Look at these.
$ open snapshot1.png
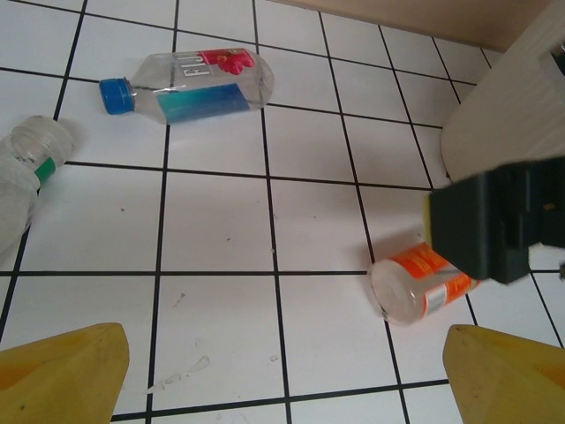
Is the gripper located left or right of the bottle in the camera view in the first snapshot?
right
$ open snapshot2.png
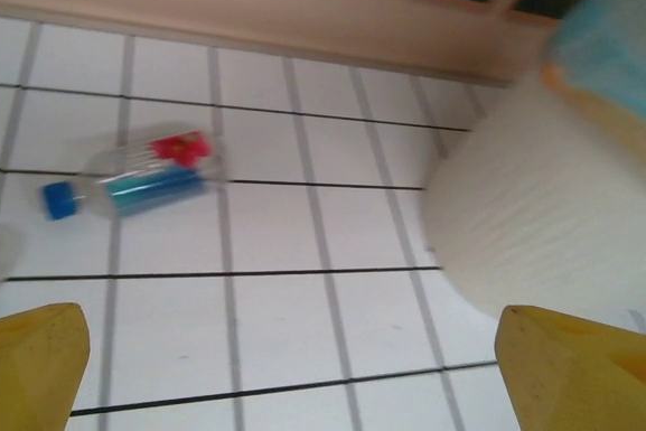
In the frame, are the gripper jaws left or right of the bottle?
right
